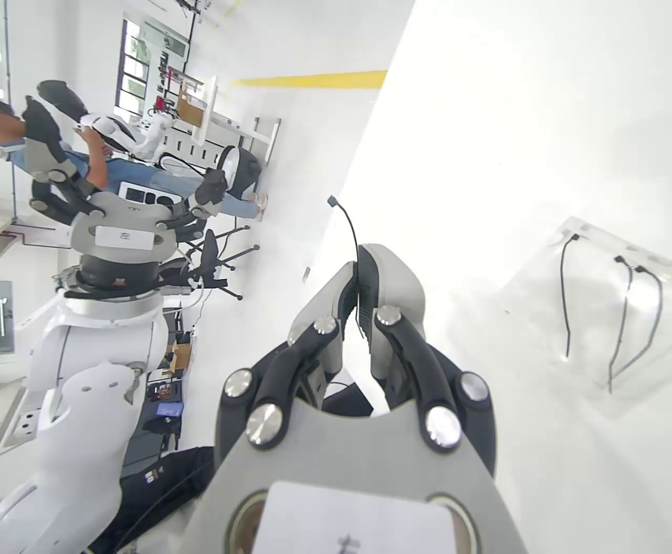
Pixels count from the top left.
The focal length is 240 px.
Camera-to-pixel 560,417 range? Answer in m.
Answer: ~0.18 m
Depth to pixel 597,515, please. Answer in m.
Answer: ~0.16 m
How far away does pixel 179,64 sit from the point where this was shot? Answer in m.
Answer: ~4.52 m
